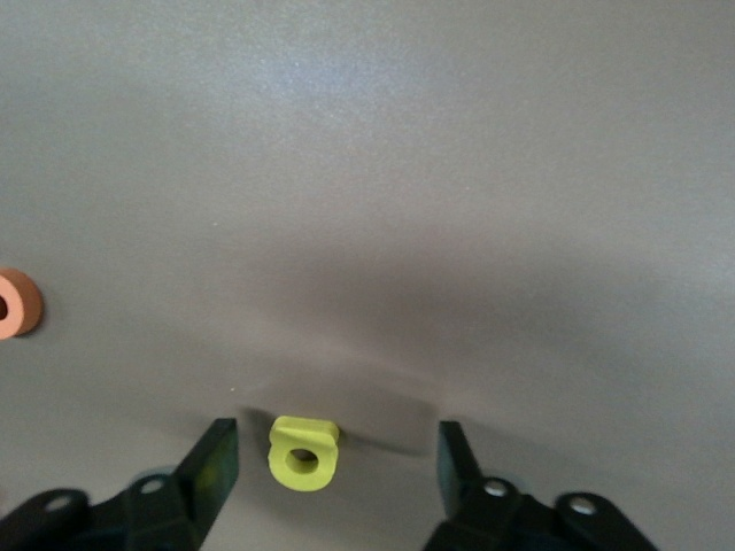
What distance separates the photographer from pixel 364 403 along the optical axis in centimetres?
15.9

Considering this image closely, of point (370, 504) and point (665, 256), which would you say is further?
point (370, 504)

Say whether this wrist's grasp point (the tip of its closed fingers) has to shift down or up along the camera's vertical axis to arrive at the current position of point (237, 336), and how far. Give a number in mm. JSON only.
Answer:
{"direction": "up", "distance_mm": 39}

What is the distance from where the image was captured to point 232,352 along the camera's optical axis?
0.159m

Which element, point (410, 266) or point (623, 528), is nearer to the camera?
point (623, 528)

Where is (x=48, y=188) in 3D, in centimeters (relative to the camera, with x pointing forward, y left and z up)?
(15.1, 11.0, 3.0)

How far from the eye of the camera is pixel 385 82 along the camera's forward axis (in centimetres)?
13.7

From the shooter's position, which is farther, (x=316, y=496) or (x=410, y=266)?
(x=316, y=496)

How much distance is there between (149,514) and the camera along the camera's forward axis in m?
0.101

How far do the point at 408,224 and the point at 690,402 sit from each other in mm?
115

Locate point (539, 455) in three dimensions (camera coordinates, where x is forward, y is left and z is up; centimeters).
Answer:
(15.9, -6.1, -6.4)

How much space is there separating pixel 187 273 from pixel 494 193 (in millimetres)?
107

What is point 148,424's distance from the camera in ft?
0.549

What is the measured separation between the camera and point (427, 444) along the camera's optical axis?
0.528 feet

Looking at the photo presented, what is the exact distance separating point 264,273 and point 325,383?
45 mm

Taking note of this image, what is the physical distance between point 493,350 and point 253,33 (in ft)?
0.421

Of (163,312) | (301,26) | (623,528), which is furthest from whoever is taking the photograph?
(163,312)

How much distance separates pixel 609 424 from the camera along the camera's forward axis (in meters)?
0.154

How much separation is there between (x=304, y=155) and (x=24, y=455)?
0.162m

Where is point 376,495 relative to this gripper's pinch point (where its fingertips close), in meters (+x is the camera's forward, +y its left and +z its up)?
(0.003, -0.013, -0.022)

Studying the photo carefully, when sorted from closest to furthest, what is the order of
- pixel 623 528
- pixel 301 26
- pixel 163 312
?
pixel 623 528 < pixel 301 26 < pixel 163 312

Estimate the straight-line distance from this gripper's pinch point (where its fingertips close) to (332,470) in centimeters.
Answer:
1.1

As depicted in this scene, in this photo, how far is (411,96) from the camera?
0.450 feet

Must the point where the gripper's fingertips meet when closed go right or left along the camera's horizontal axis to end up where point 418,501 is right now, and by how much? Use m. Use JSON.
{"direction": "right", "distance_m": 0.029}

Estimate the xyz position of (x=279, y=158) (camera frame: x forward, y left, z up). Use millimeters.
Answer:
(144, 29, 38)

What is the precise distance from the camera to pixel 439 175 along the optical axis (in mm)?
141

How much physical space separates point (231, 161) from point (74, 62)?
0.059 meters
